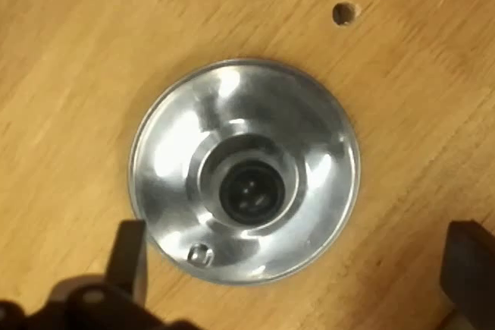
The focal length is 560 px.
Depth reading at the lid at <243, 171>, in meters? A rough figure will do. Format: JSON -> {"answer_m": 0.21}
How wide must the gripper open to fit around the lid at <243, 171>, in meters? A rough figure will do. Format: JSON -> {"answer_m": 0.09}
